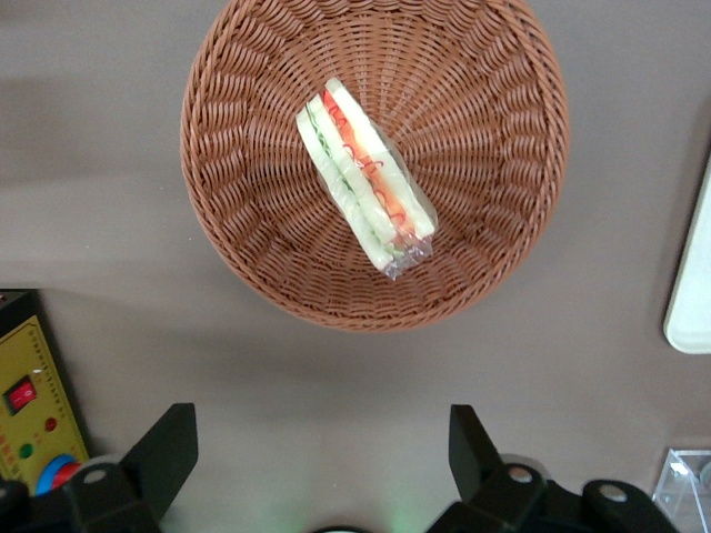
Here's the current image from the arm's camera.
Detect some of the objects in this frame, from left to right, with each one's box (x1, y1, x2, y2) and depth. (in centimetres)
1. yellow control box: [0, 290, 89, 494]; 43.8 cm
2. brown wicker basket: [181, 0, 569, 331]; 34.3 cm
3. wrapped sandwich: [296, 79, 438, 280]; 29.1 cm

